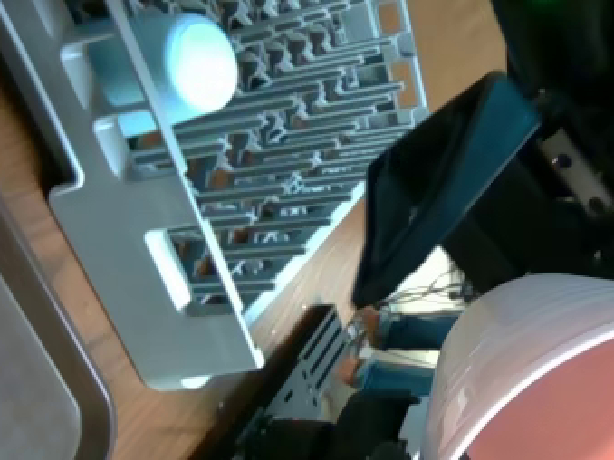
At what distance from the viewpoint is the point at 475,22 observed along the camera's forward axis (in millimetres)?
794

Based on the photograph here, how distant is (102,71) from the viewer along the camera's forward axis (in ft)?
1.148

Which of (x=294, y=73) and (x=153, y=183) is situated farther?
(x=294, y=73)

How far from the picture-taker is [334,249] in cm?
72.2

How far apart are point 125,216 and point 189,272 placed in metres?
0.052

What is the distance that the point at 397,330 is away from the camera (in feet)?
7.538

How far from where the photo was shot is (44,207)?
0.394 metres

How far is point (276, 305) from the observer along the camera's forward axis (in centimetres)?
59.9

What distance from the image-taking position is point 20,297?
1.207 ft

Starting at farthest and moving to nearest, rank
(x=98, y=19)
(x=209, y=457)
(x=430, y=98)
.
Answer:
(x=430, y=98) > (x=209, y=457) > (x=98, y=19)

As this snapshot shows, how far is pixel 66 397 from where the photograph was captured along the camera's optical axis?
1.271 ft

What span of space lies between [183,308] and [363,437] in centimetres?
16.4

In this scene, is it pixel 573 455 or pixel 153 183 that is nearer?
pixel 573 455

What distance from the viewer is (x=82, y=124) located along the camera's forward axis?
360 millimetres

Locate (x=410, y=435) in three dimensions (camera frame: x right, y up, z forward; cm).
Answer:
(7.5, -15.1, 41.9)

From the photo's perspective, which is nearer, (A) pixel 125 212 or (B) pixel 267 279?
(A) pixel 125 212

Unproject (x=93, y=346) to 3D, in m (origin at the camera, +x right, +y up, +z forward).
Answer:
(-0.138, -0.078, 0.413)

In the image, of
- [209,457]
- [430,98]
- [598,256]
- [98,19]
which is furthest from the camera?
[430,98]

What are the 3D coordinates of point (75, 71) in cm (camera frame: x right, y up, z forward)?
(-12.2, 8.5, 34.9)

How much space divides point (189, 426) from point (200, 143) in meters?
0.225

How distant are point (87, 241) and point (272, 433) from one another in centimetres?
21.7

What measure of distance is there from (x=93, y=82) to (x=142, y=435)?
0.244m

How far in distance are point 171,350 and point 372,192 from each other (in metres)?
0.267
